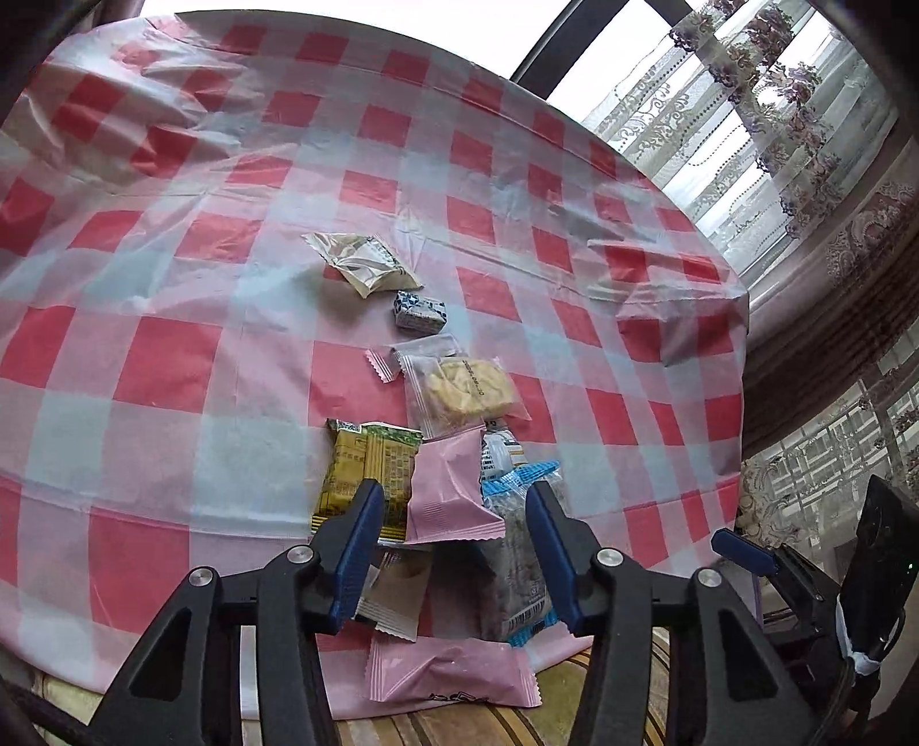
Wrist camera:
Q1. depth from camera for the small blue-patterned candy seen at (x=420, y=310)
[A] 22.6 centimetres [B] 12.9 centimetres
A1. A

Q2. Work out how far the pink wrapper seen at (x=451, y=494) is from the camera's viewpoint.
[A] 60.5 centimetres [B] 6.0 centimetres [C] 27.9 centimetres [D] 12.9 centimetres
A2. D

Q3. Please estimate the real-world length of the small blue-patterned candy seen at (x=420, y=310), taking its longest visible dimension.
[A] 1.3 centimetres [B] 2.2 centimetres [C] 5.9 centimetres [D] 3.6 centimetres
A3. D

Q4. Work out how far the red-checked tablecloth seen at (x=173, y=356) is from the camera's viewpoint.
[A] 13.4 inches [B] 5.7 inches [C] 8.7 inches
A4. B

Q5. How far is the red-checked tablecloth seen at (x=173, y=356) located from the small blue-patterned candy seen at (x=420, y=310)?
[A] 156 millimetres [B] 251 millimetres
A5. A

